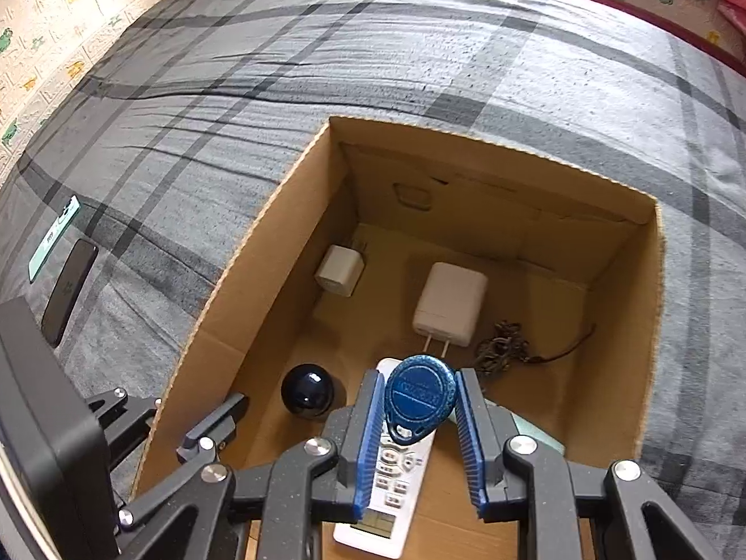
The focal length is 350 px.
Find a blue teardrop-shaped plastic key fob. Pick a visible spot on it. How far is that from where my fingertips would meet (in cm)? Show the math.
Where the fingertips would meet: at (423, 385), depth: about 12.9 cm
Blue teardrop-shaped plastic key fob: at (421, 391), depth: about 11.7 cm
Ahead = object depth - fingertip depth = 11.7 - 12.9 = -1.2 cm
Right of the fingertips: about -0.1 cm
Down from the fingertips: about -0.1 cm
Total distance = sqrt(ahead^2 + right^2 + down^2) = sqrt((-1.2)^2 + (-0.1)^2 + (-0.1)^2) = 1.2 cm
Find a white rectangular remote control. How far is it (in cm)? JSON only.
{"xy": [384, 527], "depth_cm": 18.7}
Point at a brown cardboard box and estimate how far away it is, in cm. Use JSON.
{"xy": [566, 245], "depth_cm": 23.1}
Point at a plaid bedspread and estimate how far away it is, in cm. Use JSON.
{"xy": [172, 143], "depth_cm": 38.7}
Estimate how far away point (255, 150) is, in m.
0.362
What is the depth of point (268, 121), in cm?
38.6
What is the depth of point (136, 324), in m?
0.268
